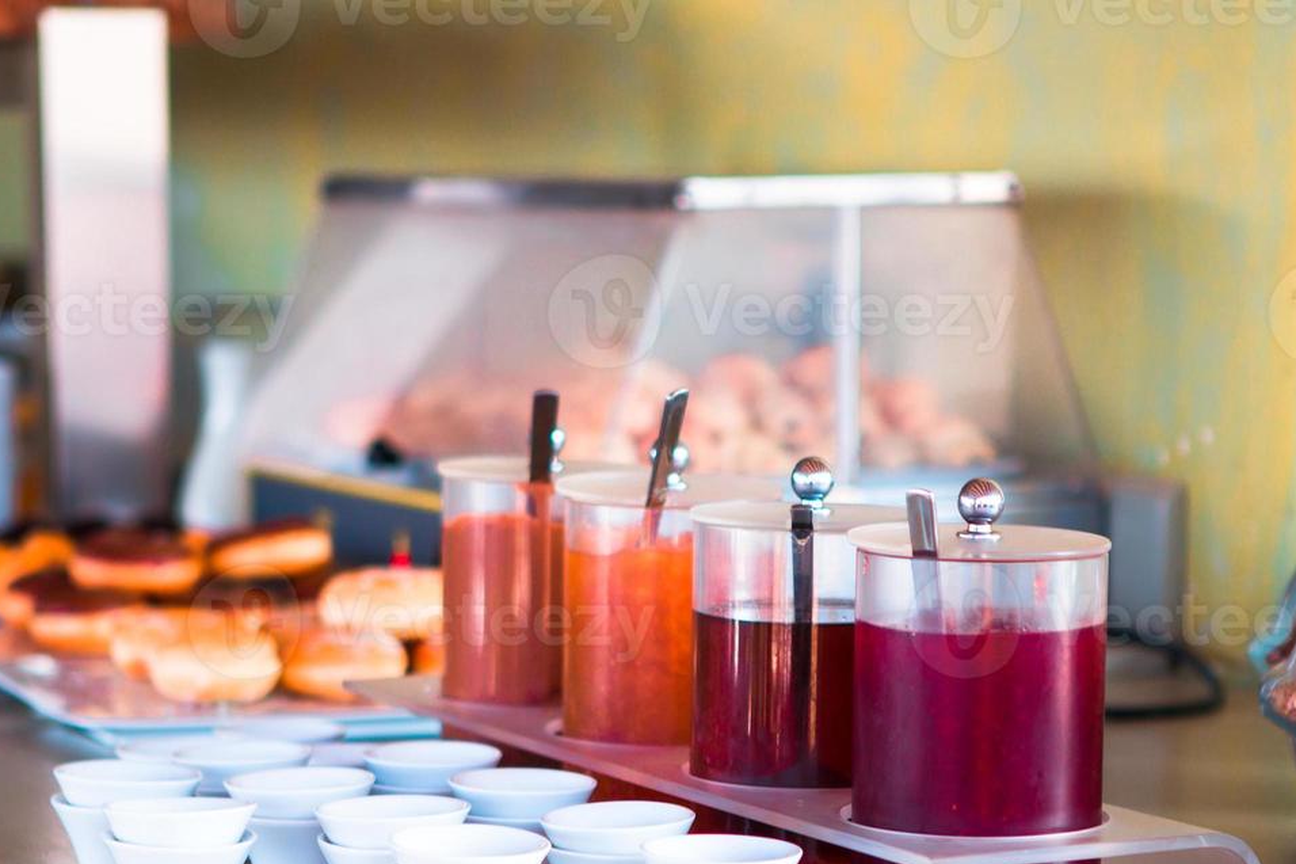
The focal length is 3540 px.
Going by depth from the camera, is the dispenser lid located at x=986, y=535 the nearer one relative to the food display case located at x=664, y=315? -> yes
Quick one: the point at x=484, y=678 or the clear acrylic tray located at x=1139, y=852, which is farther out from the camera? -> the point at x=484, y=678
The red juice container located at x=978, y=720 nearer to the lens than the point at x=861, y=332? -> yes
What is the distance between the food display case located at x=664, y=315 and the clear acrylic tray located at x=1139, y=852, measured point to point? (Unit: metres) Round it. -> 0.9 meters
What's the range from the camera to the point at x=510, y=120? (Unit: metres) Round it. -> 3.5 meters
